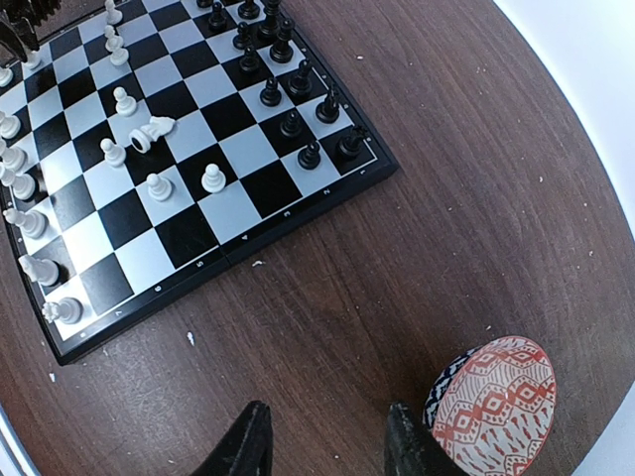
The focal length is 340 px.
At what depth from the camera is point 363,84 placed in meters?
0.275

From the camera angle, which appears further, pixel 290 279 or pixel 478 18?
pixel 478 18

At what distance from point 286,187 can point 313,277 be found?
0.209ft

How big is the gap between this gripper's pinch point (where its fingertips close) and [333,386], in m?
0.137

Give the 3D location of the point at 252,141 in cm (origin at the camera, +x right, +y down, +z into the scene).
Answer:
(-4.9, -6.5, 22.4)

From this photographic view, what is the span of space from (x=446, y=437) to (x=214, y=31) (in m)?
0.376

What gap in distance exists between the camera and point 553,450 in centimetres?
24.9

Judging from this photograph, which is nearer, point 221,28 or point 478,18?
point 221,28

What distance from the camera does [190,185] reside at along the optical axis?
0.209 meters

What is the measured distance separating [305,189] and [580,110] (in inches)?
16.93

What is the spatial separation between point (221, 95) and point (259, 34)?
2.73 inches

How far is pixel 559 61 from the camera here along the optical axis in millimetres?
356

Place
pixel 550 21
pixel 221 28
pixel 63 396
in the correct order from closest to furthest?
pixel 63 396 < pixel 221 28 < pixel 550 21

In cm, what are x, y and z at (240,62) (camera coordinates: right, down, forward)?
(-6.2, -13.1, 22.8)

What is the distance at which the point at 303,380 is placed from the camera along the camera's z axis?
216 millimetres

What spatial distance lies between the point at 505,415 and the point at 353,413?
0.129m

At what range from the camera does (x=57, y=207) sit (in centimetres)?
18.3

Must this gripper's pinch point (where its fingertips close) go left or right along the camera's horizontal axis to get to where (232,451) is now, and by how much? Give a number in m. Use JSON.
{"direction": "left", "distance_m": 0.022}

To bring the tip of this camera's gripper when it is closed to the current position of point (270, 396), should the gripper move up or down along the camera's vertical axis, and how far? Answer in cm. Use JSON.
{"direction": "down", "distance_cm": 5.4}

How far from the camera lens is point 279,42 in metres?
0.229

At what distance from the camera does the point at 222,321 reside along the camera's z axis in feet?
0.697

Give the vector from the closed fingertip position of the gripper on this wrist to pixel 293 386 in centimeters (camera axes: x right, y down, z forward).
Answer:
(-2.2, 4.8, 12.2)

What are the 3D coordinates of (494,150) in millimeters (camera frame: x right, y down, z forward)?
(169, -84, 295)

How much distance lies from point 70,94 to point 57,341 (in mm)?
186

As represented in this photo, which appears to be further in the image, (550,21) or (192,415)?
(550,21)

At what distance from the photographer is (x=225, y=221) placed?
210mm

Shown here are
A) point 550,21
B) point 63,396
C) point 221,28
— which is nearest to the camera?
point 63,396
